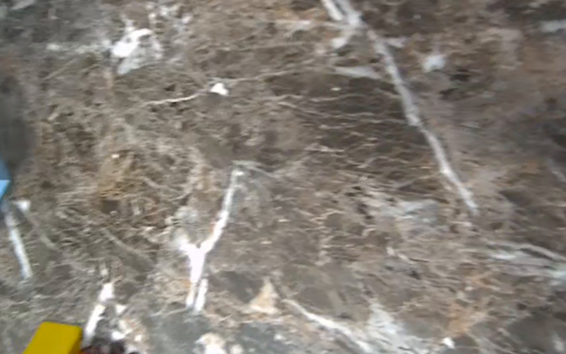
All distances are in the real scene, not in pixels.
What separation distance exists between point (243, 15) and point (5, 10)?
0.170 m

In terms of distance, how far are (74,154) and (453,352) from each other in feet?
0.704

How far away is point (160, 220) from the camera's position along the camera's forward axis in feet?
0.807

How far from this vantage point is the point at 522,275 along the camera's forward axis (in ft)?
0.669

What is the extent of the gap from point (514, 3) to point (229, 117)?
13.1 centimetres

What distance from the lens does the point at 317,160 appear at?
228 mm

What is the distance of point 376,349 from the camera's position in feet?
0.702

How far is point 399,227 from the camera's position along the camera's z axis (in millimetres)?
217

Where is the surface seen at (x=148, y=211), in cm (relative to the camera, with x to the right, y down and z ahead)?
(-7.4, 1.8, 24.8)

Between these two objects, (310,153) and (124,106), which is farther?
(124,106)

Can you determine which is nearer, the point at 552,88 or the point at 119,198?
the point at 552,88

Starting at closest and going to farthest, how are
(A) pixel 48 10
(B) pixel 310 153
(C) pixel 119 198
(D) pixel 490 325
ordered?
(D) pixel 490 325 → (B) pixel 310 153 → (C) pixel 119 198 → (A) pixel 48 10

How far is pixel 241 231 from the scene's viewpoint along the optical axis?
0.768 ft

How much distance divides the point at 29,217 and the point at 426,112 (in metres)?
0.227

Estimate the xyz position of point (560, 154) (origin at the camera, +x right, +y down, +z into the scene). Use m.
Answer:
(0.105, -0.008, 0.205)

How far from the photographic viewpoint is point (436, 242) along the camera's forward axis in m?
0.212

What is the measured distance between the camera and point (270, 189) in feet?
0.762

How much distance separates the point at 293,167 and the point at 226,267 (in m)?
0.057

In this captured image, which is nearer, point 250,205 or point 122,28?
point 250,205

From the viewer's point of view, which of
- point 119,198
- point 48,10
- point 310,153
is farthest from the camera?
point 48,10

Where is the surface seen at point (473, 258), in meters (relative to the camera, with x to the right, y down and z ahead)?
(0.075, 0.031, 0.208)

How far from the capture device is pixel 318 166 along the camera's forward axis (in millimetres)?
228

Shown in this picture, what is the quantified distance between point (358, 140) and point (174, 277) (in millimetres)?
112
